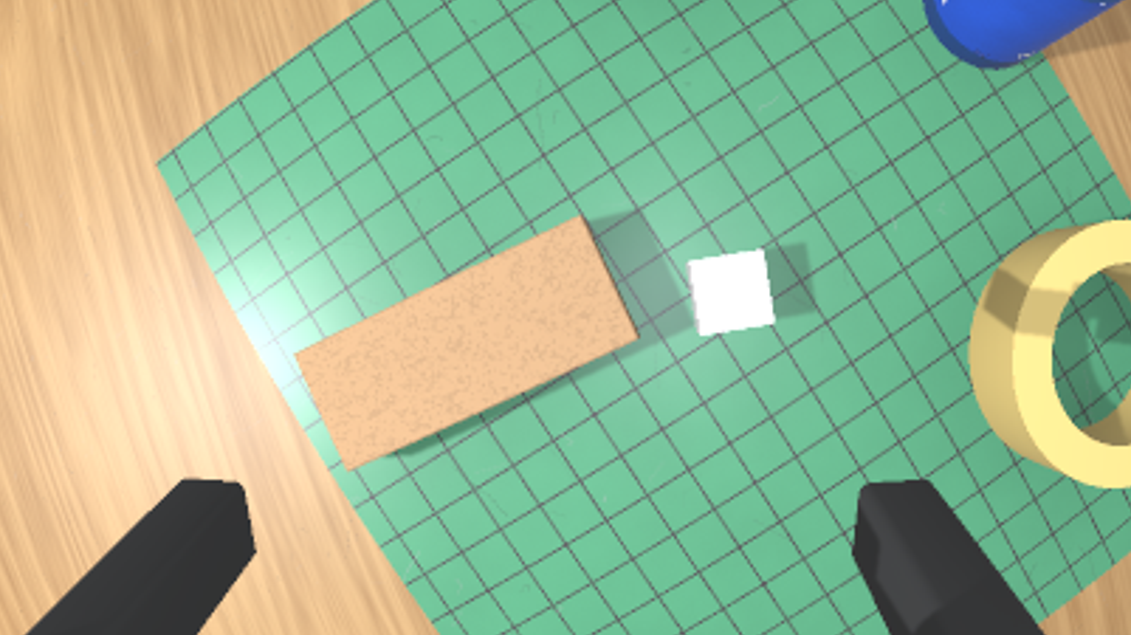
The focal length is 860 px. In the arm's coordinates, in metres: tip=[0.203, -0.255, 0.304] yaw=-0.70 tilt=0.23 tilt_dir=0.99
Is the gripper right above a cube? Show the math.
Cube: at (729, 292)
Spot straight below the gripper: (610, 367)
Error right in the picture ≈ 0.047 m
Error up in the picture ≈ 0.031 m
Picture right, in the arm's axes = (cos(yaw), sin(yaw)) = (cos(-0.70), sin(-0.70)) = (0.765, -0.644)
Picture up, in the arm's axes = (-sin(yaw), cos(yaw)) = (0.644, 0.765)
Move = error right × picture right + error up × picture up = 0.047 × (0.765, -0.644) + 0.031 × (0.644, 0.765) = (0.056, -0.007) m
New position = tip + move = (0.203, -0.255) + (0.056, -0.007) = (0.259, -0.262) m
Length of the move = √(0.056² + (-0.007)²) = 0.056 m
Lined up (within 0.02 m)? 0.056 ≥ 0.02, so no
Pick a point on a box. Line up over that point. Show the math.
Box: at (466, 342)
Spot straight below the gripper: (610, 367)
Error right in the picture ≈ -0.056 m
Error up in the picture ≈ 0.012 m
Picture right, in the arm's axes = (cos(yaw), sin(yaw)) = (cos(-0.70), sin(-0.70)) = (0.765, -0.644)
Picture up, in the arm's axes = (-sin(yaw), cos(yaw)) = (0.644, 0.765)
Move = error right × picture right + error up × picture up = -0.056 × (0.765, -0.644) + 0.012 × (0.644, 0.765) = (-0.035, 0.045) m
New position = tip + move = (0.203, -0.255) + (-0.035, 0.045) = (0.168, -0.210) m
Length of the move = √((-0.035)² + 0.045²) = 0.057 m
Lined up before the move (within 0.02 m)? 0.057 ≥ 0.02, so no
